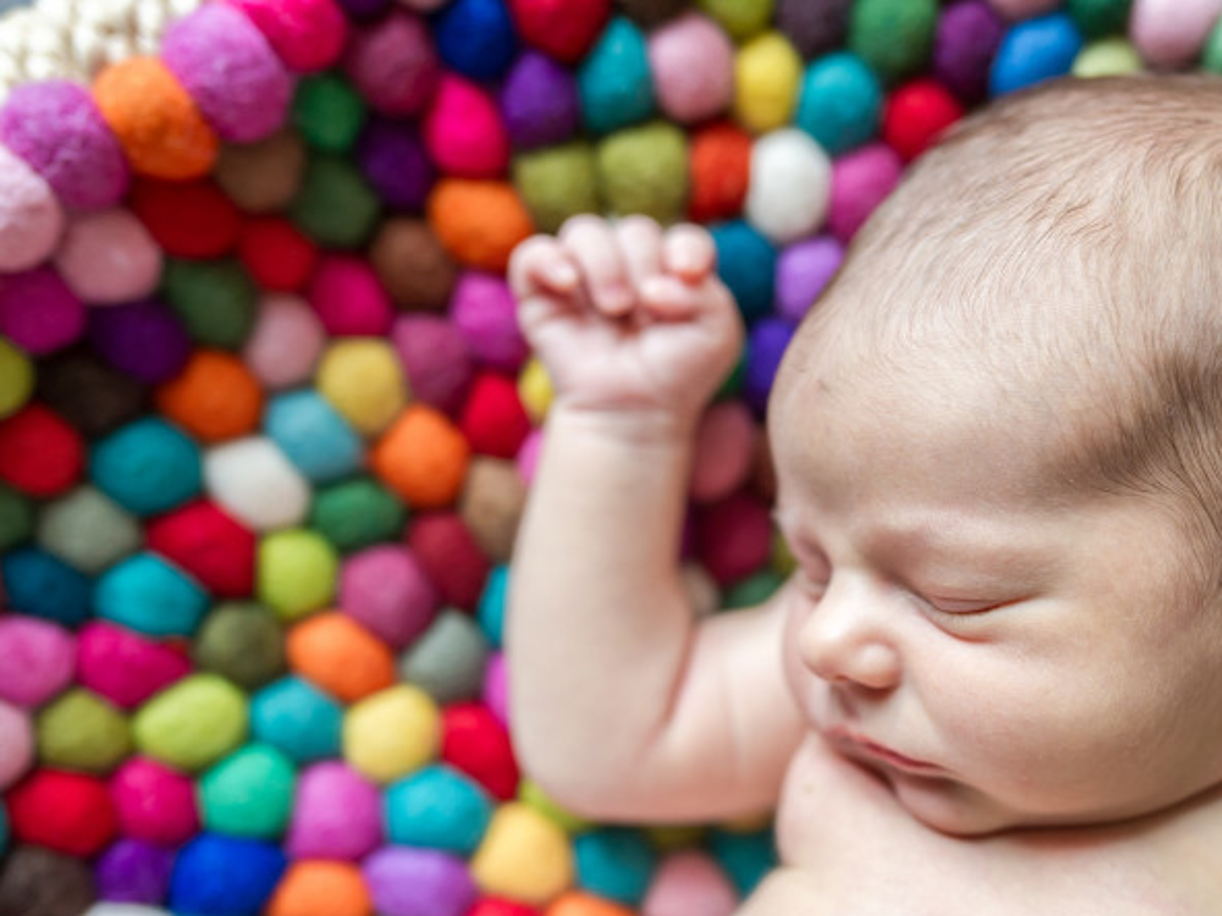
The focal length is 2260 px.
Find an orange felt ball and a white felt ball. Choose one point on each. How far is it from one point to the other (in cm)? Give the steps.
Orange felt ball: pixel (156, 118), depth ≈ 36.2 cm
White felt ball: pixel (788, 185), depth ≈ 39.6 cm
Offset in the image plane ≈ 10.1 cm
Depth offset = 39.6 - 36.2 = 3.4 cm
Distance = sqrt(offset in the image plane^2 + depth offset^2) = sqrt(10.1^2 + 3.4^2) = 10.7 cm
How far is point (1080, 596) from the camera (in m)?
0.335
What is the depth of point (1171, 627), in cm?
33.6
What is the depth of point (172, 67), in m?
0.363
